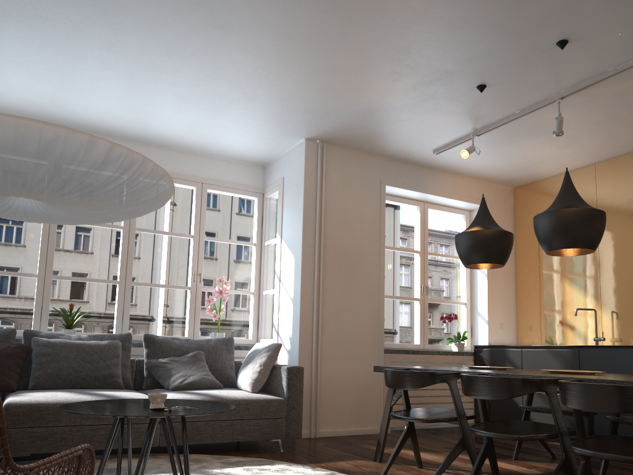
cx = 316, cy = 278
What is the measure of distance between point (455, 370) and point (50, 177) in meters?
2.42

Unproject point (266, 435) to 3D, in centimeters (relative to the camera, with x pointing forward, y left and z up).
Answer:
(412, 37, -118)

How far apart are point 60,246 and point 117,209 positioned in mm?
58152

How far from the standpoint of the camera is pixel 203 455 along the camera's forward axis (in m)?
3.92

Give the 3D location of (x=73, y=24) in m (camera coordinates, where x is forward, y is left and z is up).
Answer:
(3.48, 1.54, 1.62)

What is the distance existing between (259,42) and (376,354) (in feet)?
10.0

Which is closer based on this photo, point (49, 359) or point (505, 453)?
point (49, 359)

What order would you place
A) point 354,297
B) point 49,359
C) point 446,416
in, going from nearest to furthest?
point 446,416 → point 49,359 → point 354,297

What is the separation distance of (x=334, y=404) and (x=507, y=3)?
350 cm

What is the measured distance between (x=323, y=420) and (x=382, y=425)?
1.17 meters

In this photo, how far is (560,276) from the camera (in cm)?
591

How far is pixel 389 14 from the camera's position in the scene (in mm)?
3290

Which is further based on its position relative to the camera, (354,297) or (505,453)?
(354,297)

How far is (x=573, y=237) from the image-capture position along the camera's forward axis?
3.20m

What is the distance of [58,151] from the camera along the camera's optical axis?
224cm

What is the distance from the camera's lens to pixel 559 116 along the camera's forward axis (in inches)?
165

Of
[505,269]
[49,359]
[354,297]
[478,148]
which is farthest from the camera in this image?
[505,269]

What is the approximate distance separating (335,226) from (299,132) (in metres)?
0.95

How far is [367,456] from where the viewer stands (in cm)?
412

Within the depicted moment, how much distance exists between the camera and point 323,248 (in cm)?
517

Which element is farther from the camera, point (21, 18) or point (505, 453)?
point (505, 453)

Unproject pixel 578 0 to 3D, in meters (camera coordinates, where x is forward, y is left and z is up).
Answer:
(3.11, -1.49, 1.58)

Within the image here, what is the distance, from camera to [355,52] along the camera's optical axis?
3.71 m
